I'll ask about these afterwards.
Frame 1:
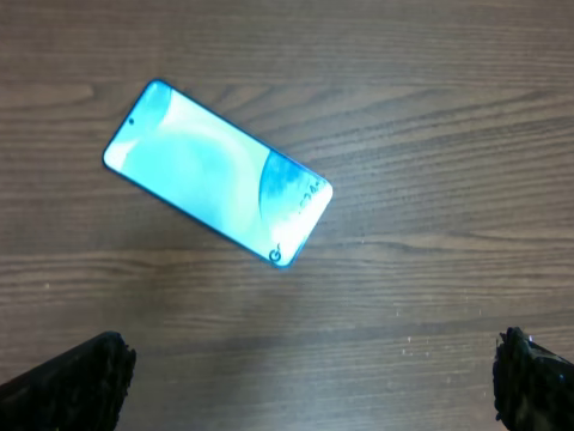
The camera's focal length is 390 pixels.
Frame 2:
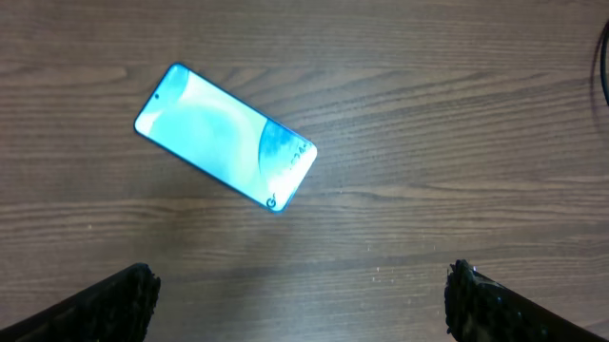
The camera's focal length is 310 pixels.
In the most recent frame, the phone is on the left.
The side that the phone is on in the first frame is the left.
